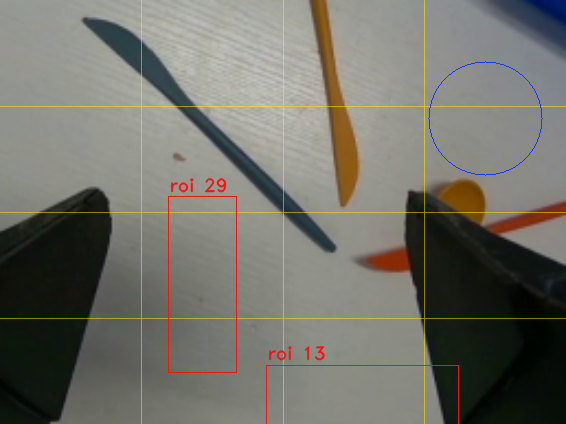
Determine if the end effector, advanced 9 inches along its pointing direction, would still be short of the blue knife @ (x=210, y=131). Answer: no
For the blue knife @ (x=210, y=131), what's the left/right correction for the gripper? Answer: About 1.2 inches to the left, I think.
